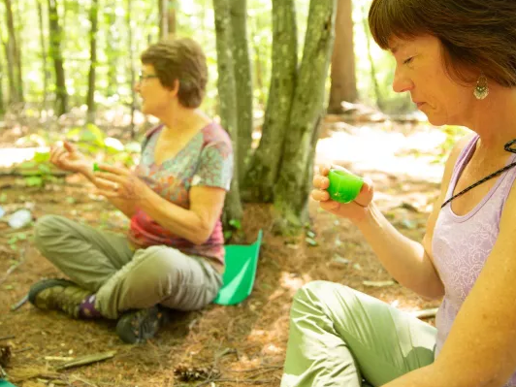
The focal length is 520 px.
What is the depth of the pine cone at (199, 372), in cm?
230.3
